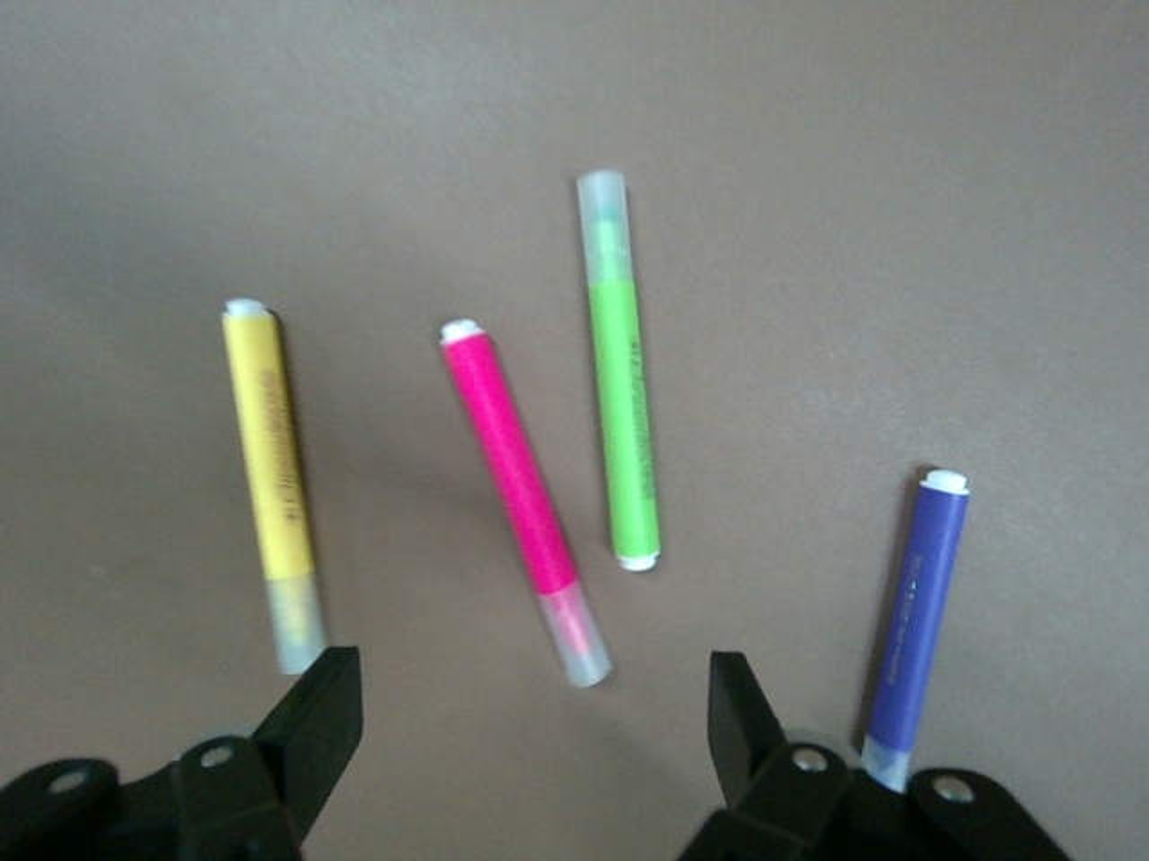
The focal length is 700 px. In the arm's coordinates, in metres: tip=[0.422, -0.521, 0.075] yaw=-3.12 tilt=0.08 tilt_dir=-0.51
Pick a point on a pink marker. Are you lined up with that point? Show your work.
Pink marker: pixel (517, 476)
Where the gripper would land: (565, 606)
Gap right in the image ≈ -0.014 m
Gap up in the image ≈ 0.046 m
Image right, in the arm's axes = (cos(yaw), sin(yaw)) = (cos(-3.12), sin(-3.12)) = (-1.000, -0.022)
Image up, in the arm's axes = (-sin(yaw), cos(yaw)) = (0.022, -1.000)
Move = gap right * image right + gap up * image up = -0.014 * (-1.000, -0.022) + 0.046 * (0.022, -1.000) = (0.015, -0.046) m
Target = tip + move = (0.422, -0.521) + (0.015, -0.046) = (0.437, -0.567) m
Length of the move = sqrt(0.015^2 + (-0.046)^2) = 0.048 m
Lined up (within 0.02 m)? 0.048 >= 0.02, so no
